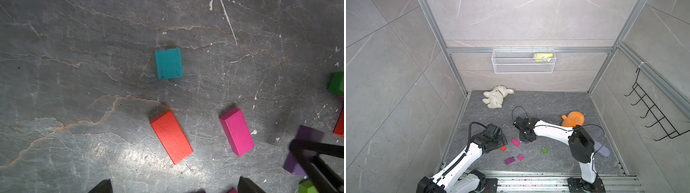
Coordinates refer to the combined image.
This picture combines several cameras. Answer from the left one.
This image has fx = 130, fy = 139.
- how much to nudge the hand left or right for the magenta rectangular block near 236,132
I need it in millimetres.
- Right: 86 mm.
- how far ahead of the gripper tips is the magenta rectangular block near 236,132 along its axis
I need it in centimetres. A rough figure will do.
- 9 cm.
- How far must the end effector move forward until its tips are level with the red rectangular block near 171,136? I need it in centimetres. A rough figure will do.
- 7 cm.
